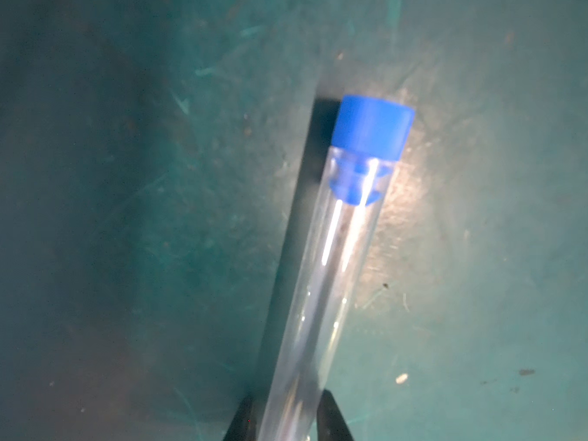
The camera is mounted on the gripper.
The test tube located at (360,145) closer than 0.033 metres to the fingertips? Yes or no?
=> no
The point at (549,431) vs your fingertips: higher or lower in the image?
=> lower
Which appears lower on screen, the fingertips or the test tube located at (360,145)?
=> the fingertips
